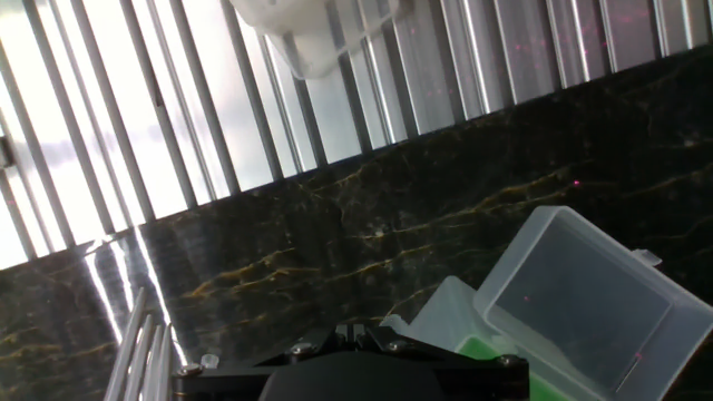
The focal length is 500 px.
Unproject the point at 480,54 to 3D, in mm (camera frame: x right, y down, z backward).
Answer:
(96, -113, -400)

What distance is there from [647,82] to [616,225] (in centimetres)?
11.6

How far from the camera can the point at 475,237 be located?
0.43m

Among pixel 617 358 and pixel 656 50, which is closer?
pixel 656 50

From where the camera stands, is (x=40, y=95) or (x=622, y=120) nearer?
(x=622, y=120)

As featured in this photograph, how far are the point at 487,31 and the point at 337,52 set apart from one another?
120 mm

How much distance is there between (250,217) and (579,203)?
0.28 m

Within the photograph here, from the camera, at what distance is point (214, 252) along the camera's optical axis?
44.5cm

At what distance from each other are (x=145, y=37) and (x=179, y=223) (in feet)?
0.52

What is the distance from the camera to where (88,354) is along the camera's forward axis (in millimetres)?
471

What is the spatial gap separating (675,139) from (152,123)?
1.406 feet

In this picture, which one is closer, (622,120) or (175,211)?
(622,120)

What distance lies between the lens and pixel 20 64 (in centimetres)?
42.5

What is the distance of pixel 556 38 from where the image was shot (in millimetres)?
395

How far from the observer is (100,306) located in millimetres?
461

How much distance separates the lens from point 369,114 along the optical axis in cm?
41.5

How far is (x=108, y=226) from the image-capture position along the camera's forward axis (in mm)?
447

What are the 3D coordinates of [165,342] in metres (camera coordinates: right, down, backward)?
(-0.178, 0.134, -0.462)

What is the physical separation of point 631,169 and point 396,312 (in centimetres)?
22.8

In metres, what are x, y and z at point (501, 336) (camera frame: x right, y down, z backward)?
(0.093, 0.092, -0.329)

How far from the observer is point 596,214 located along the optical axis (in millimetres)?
418
